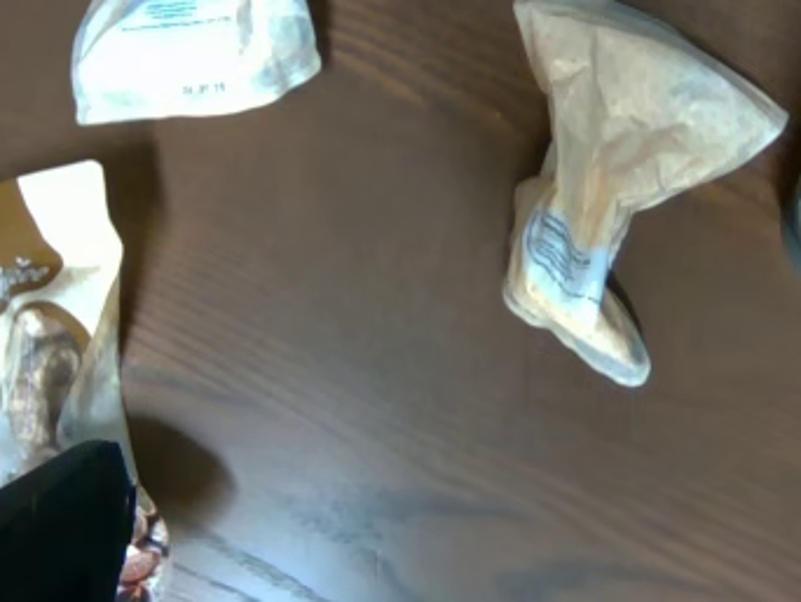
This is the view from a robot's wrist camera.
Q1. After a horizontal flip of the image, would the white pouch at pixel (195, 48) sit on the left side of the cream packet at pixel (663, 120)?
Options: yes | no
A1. no

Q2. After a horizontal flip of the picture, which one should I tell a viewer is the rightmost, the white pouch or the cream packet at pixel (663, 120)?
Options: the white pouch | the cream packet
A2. the white pouch

